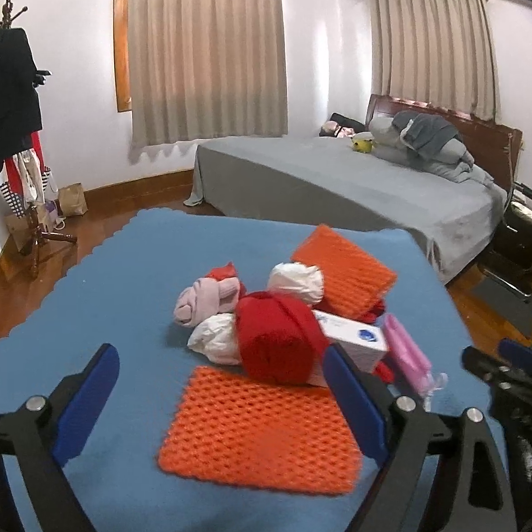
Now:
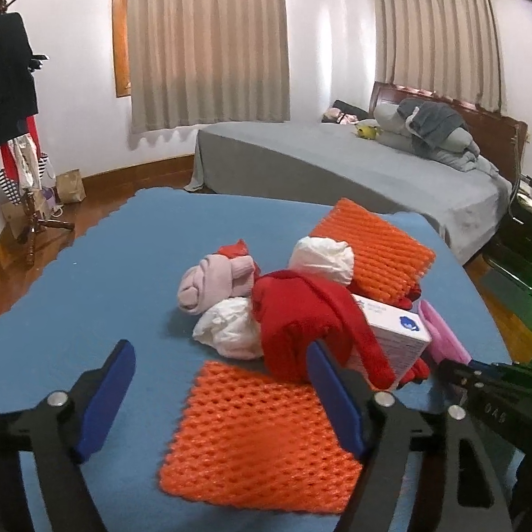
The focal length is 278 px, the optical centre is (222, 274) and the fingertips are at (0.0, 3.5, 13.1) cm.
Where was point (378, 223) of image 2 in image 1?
[349, 247]
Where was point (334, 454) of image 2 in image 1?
[309, 446]
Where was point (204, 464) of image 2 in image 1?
[193, 446]
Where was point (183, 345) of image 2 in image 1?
[179, 352]
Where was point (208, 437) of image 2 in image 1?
[197, 425]
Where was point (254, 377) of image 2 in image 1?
[236, 379]
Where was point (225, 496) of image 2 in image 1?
[211, 472]
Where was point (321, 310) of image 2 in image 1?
[287, 325]
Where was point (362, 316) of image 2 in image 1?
[320, 330]
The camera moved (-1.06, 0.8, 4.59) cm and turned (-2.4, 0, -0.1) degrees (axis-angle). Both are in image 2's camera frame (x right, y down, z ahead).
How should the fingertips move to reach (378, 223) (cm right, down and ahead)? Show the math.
Same point in image 1: (349, 247)
Lens distortion: too large to triangulate
Estimated depth: about 23.0 cm
Right of the camera: about 14.8 cm
Down from the camera: about -4.8 cm
Offset = (right, down, depth) - fingertips = (14.8, -4.8, 23.0) - (0.0, 3.5, 13.1) = (14.8, -8.3, 9.9) cm
Between the fingers? no
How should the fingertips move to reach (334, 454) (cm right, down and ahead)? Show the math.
Same point in image 1: (309, 446)
Lens distortion: too large to triangulate
Estimated depth: about 13.3 cm
Right of the camera: about 6.8 cm
Down from the camera: about 11.0 cm
Offset = (right, down, depth) - fingertips = (6.8, 11.0, 13.3) - (0.0, 3.5, 13.1) = (6.8, 7.5, 0.2) cm
Between the fingers? no
